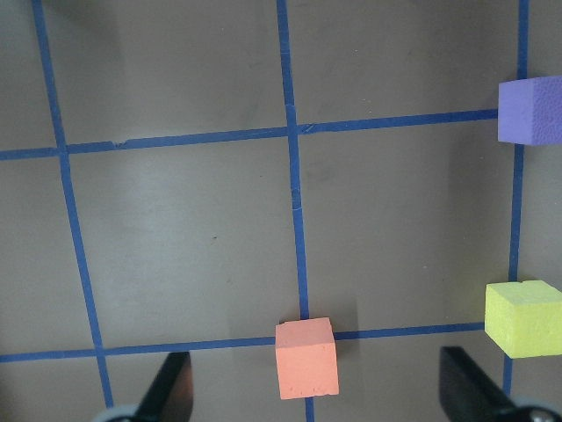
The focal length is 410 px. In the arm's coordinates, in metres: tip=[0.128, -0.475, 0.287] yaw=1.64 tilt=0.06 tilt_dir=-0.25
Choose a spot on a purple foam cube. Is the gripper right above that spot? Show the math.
Purple foam cube: pixel (529, 113)
Spot straight below the gripper: (299, 223)
Offset right in the picture ~ 0.209 m
Offset up in the picture ~ 0.110 m
Picture right, in the arm's axes = (cos(yaw), sin(yaw)) = (cos(1.64), sin(1.64)) = (-0.069, 0.998)
Picture up, in the arm's axes = (-sin(yaw), cos(yaw)) = (-0.998, -0.069)
Move = offset right * picture right + offset up * picture up = 0.209 * (-0.069, 0.998) + 0.110 * (-0.998, -0.069) = (-0.124, 0.201) m
New position = tip + move = (0.128, -0.475) + (-0.124, 0.201) = (0.004, -0.274) m
Distance to move = sqrt((-0.124)**2 + 0.201**2) = 0.236 m
Lined up (within 0.02 m)? 0.236 >= 0.02, so no
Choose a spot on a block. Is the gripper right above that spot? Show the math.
Block: pixel (305, 345)
Spot straight below the gripper: (299, 223)
Offset right in the picture ~ 0.003 m
Offset up in the picture ~ -0.116 m
Picture right, in the arm's axes = (cos(yaw), sin(yaw)) = (cos(1.64), sin(1.64)) = (-0.069, 0.998)
Picture up, in the arm's axes = (-sin(yaw), cos(yaw)) = (-0.998, -0.069)
Move = offset right * picture right + offset up * picture up = 0.003 * (-0.069, 0.998) + (-0.116) * (-0.998, -0.069) = (0.116, 0.011) m
New position = tip + move = (0.128, -0.475) + (0.116, 0.011) = (0.244, -0.464) m
Distance to move = sqrt(0.116**2 + 0.011**2) = 0.117 m
Lined up (within 0.02 m)? 0.117 >= 0.02, so no
